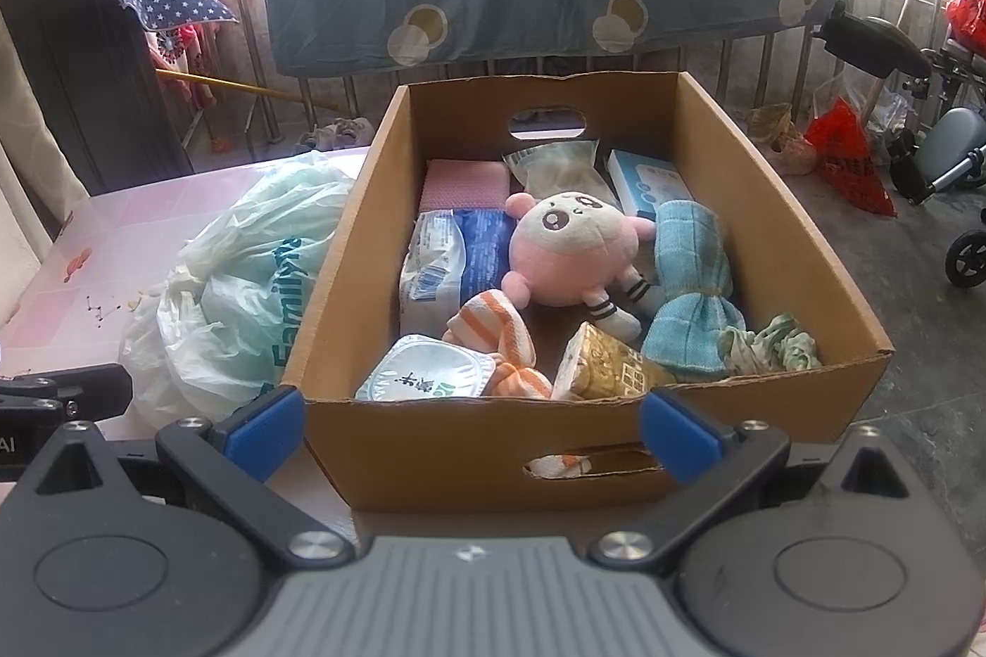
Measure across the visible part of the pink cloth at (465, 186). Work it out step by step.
Real size ≈ 8.5 cm
Endpoints: (423, 186), (510, 186)
Apparent size = 510 − 423 = 87 px
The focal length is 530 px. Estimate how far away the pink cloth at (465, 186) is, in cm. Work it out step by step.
Depth = focal length × real size ÷ apparent size = 530 × 8.5 ÷ 87 = 51.8 cm
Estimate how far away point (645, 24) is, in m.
1.36
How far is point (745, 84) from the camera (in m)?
1.51
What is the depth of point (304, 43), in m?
1.43
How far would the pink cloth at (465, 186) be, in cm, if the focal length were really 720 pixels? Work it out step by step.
Depth = focal length × real size ÷ apparent size = 720 × 8.5 ÷ 87 = 70.3 cm
